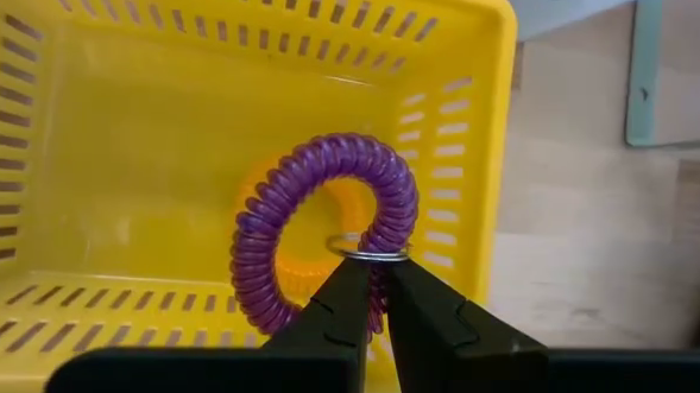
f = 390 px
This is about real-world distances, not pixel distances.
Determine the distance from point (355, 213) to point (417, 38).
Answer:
roughly 6.6 cm
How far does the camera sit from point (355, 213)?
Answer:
roughly 14.9 cm
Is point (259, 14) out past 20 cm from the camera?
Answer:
nope
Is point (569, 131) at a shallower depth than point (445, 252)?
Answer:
nope
